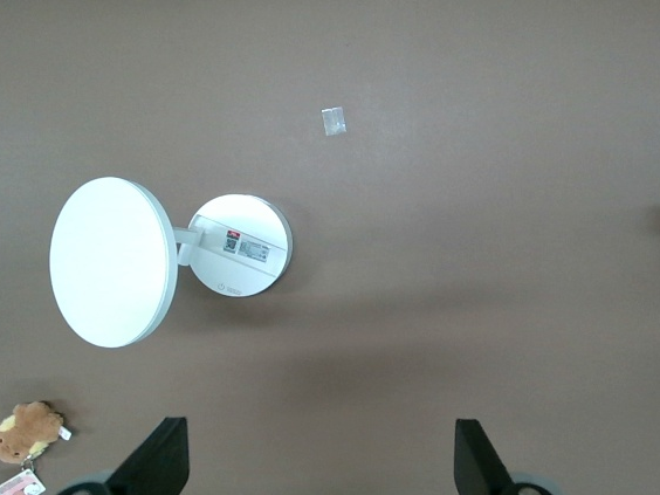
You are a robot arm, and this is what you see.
[request] What's the distance to point (x=524, y=171) from the camera position? In metres, please. Digits only.
[reply] 0.522
[request] I want to know how far point (x=201, y=224) is from the camera. In metres, please. Digits only.
[reply] 0.525
[request] Depth to point (x=430, y=486), please. In metres, please. Digits only.
[reply] 0.565
[request] I'm checking: point (x=640, y=320) further than 0.8 m from the camera?
[reply] No.
[request] What distance separates point (x=643, y=93) from the camera? In metres, please. Digits only.
[reply] 0.505
